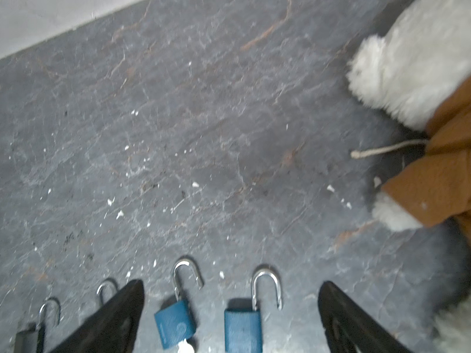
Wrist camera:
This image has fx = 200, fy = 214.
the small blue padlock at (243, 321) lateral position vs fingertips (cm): right: 1.3
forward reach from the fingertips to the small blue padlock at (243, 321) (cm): 5.5
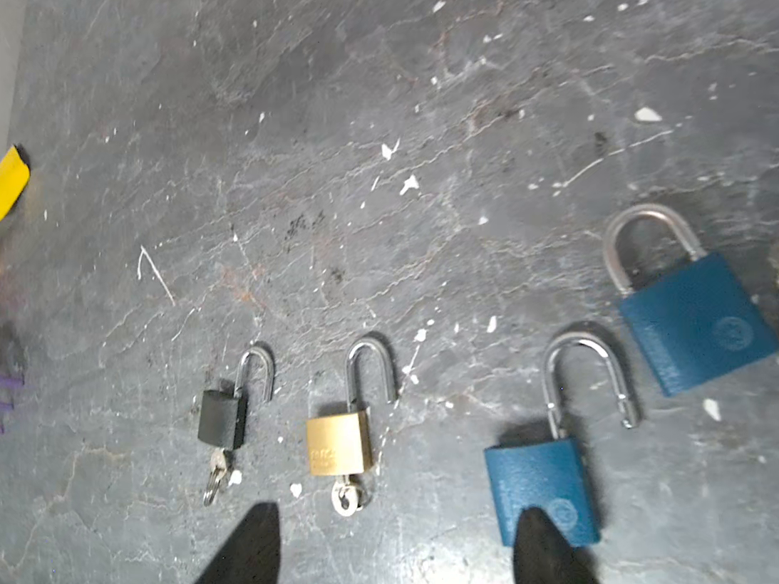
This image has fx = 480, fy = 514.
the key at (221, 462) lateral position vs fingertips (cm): left: 10.5
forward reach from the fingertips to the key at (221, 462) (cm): 14.8
